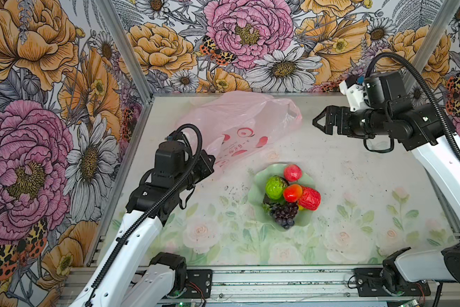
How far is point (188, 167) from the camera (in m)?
0.549
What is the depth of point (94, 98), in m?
0.896
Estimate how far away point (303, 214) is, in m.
0.861
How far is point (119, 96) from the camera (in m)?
1.056
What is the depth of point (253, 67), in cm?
117.1
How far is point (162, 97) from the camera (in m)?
1.265
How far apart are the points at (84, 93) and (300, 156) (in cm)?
76.6
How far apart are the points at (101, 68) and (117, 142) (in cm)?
28.4
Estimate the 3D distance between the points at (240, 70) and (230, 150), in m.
0.375
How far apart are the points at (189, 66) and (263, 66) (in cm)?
32.0
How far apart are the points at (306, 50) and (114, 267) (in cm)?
95.5
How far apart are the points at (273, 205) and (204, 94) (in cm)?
67.4
